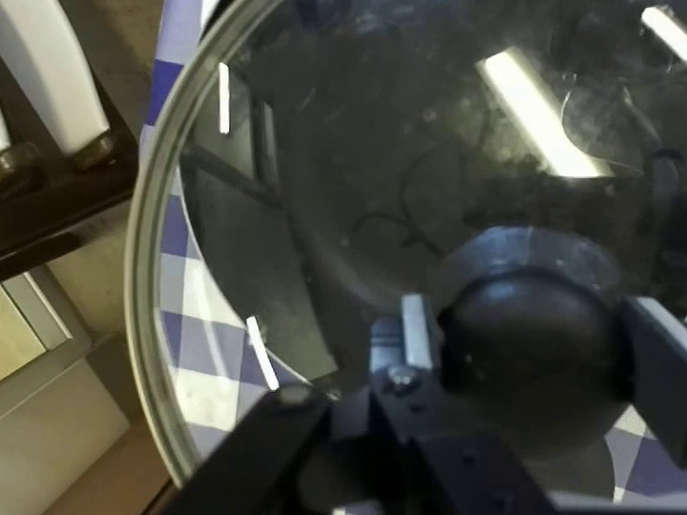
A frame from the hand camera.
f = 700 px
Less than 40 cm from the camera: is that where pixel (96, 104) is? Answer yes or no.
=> no
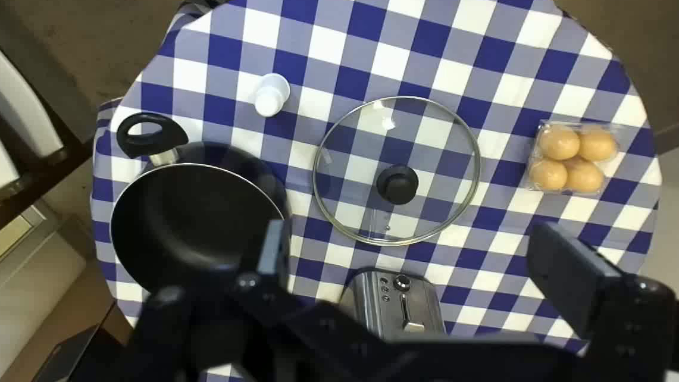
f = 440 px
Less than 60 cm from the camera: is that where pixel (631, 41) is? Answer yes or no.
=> no
